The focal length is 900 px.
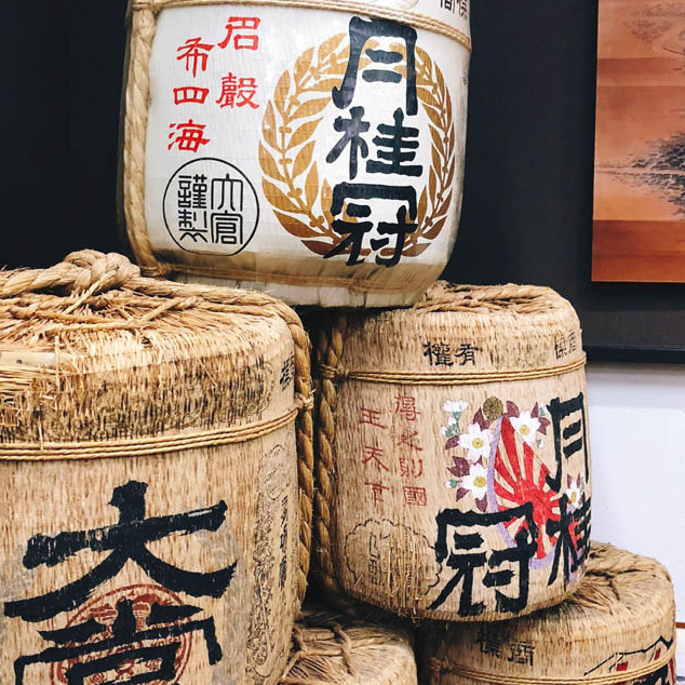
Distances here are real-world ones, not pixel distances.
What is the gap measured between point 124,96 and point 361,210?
0.39 meters

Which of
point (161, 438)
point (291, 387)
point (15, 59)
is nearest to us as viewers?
point (161, 438)

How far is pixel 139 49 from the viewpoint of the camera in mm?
1262

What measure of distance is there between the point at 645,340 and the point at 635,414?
0.16 meters

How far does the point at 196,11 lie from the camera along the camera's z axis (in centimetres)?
122

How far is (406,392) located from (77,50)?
124 cm

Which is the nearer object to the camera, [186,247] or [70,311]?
[70,311]

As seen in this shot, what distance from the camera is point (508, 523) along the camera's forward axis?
1345mm

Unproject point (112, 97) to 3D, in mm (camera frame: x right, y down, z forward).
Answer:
(-523, -557, 2040)

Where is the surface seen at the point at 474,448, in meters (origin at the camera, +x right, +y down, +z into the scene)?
(0.20, 0.16, 1.34)

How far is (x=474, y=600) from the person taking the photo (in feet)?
4.44

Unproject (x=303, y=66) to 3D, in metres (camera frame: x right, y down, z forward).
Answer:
(-0.05, -0.37, 1.19)

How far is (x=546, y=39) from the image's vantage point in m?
1.87

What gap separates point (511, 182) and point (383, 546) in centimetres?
90

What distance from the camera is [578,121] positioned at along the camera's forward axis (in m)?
1.87

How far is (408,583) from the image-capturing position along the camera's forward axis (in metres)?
1.36

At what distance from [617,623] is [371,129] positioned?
0.90m

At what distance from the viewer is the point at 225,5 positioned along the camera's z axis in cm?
120

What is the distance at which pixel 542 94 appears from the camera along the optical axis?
1.88 meters

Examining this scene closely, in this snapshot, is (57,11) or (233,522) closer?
(233,522)

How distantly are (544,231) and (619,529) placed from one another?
670 mm

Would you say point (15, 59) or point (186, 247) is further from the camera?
point (15, 59)

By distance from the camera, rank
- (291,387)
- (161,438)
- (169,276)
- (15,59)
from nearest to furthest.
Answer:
(161,438) < (291,387) < (169,276) < (15,59)
